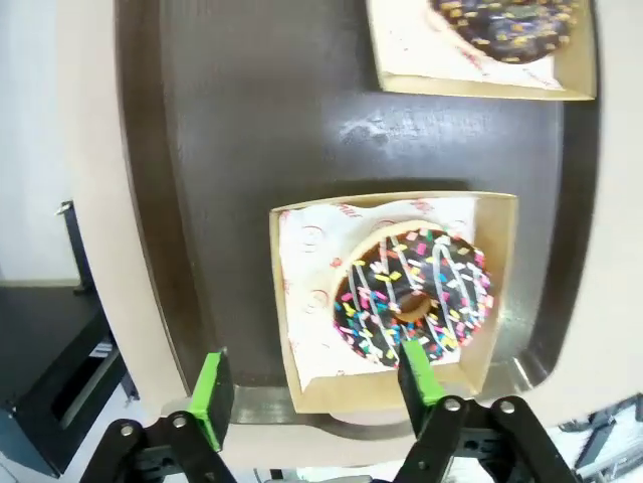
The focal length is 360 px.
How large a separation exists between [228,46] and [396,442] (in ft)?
1.11

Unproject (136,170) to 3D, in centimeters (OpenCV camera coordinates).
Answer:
(-10.6, -4.3, 18.8)

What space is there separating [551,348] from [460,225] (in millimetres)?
134

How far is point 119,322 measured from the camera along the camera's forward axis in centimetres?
25.6

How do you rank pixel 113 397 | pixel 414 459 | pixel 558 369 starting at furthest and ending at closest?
pixel 113 397 > pixel 558 369 > pixel 414 459

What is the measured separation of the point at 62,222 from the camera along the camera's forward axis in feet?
3.58

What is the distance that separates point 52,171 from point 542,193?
139.2 centimetres

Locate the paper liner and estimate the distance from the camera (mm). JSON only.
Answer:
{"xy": [306, 272], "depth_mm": 213}

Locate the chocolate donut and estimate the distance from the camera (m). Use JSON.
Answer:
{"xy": [503, 19], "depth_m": 0.139}

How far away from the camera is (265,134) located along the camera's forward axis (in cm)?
20.2

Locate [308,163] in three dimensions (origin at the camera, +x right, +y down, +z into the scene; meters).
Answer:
(-0.007, -0.048, 0.208)

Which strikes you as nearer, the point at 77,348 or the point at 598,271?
the point at 598,271

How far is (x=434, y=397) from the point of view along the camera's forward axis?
0.10 metres

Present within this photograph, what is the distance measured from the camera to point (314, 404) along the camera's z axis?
0.756 ft

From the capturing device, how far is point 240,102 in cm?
19.5

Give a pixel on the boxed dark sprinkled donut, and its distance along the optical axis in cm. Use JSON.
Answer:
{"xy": [412, 297], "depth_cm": 19.7}

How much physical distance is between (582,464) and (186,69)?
1.00 meters

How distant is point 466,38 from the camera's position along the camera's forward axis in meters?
0.15

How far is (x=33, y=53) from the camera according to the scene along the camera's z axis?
87.3 cm

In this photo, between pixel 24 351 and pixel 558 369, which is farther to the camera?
pixel 24 351
